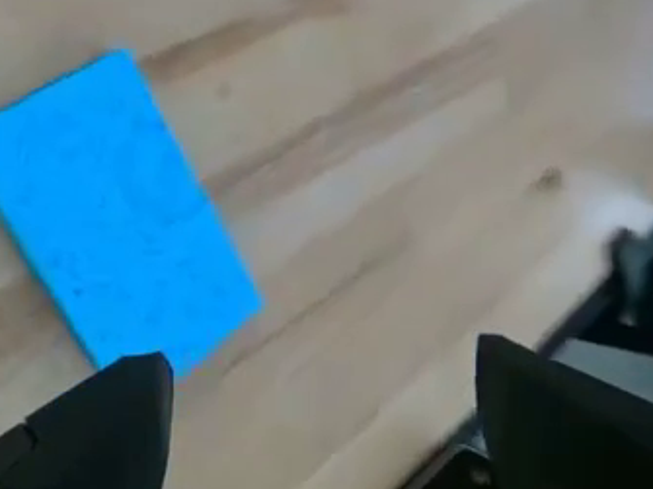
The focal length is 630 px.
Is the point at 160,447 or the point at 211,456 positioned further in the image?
the point at 211,456

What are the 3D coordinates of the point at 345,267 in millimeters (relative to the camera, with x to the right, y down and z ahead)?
(8, 11, 287)

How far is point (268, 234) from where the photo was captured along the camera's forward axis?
0.843ft

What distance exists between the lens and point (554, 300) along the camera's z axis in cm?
40.4

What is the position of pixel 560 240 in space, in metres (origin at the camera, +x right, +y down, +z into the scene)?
(0.141, -0.002, 0.401)

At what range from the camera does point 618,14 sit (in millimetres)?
426

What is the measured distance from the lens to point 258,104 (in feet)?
0.815

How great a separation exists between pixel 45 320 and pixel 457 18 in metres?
0.242

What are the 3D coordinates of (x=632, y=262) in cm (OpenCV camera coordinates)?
(20.6, 1.2, 45.2)

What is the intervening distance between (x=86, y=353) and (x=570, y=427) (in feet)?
0.533

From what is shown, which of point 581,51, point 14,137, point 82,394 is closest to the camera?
point 82,394

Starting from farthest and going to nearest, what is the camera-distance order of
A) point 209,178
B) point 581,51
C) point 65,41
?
point 581,51 → point 209,178 → point 65,41

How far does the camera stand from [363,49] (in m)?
0.283

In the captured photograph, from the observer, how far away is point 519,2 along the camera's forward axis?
35.5cm

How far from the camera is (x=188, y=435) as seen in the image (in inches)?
9.42

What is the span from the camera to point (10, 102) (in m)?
0.187

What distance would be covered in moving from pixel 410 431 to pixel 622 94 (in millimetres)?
270

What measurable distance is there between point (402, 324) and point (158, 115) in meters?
0.164

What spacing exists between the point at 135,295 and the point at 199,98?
7.8 centimetres

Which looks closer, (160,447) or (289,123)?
(160,447)

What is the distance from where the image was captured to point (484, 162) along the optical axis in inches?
13.61

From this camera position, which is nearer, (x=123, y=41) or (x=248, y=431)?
(x=123, y=41)

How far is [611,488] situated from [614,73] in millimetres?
410
